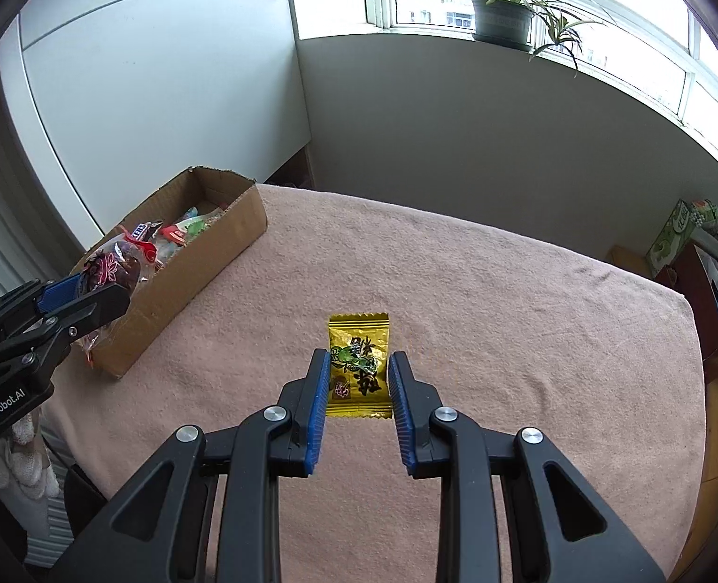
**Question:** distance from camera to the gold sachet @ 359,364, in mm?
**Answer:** The depth is 119 millimeters.

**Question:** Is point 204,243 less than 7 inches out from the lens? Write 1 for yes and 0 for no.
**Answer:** 0

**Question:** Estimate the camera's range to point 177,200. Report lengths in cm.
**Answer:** That's 34.6 centimeters.

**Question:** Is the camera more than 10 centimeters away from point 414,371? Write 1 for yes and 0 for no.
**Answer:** 1

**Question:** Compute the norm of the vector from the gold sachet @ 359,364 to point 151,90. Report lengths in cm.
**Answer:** It comes to 50.4 centimeters.

